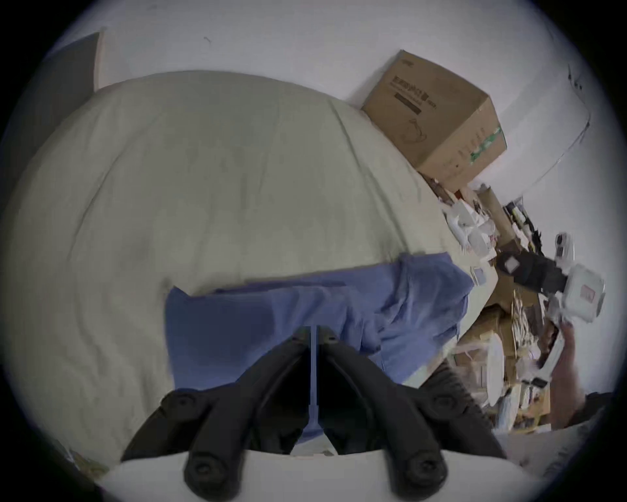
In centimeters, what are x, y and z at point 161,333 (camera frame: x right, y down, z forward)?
(-13.6, 7.3, 11.8)

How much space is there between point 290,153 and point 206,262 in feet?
0.82

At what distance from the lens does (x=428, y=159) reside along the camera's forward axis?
2.022 ft

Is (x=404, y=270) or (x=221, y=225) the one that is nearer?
(x=221, y=225)

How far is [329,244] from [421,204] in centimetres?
40.4

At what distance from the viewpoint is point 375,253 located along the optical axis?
280mm

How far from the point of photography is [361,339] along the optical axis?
0.19m

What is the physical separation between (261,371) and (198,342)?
91 mm

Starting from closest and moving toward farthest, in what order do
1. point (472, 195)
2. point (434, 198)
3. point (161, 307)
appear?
point (161, 307) < point (434, 198) < point (472, 195)

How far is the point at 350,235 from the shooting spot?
0.27 metres

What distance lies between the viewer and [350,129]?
53.5 centimetres

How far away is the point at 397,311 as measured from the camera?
0.740 ft

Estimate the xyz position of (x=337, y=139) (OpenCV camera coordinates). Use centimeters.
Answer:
(6.2, -29.9, 43.5)

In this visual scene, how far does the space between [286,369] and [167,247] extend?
0.17m

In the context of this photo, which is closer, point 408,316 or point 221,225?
point 221,225

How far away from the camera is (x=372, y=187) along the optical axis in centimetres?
37.8

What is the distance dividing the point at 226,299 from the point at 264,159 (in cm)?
23.3

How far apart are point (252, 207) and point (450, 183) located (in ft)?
3.42

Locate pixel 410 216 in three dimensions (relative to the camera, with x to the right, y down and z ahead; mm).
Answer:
(233, -84, 401)

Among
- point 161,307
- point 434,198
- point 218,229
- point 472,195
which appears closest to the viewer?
point 161,307

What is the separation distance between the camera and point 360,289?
0.22 metres

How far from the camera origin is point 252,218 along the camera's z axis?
21.6cm

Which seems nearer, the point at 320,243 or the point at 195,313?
the point at 195,313
